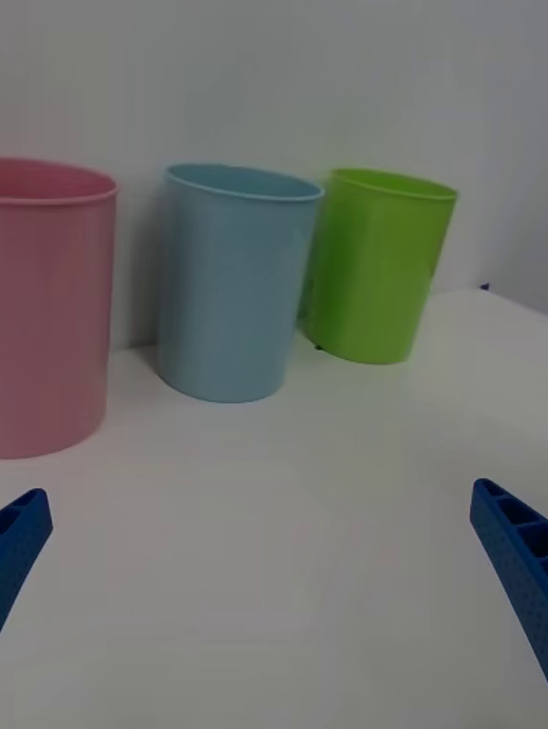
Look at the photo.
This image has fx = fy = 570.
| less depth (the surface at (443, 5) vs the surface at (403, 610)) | surface at (403, 610) |
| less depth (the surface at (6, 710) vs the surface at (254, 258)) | surface at (6, 710) |
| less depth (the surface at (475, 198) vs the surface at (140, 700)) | surface at (140, 700) |
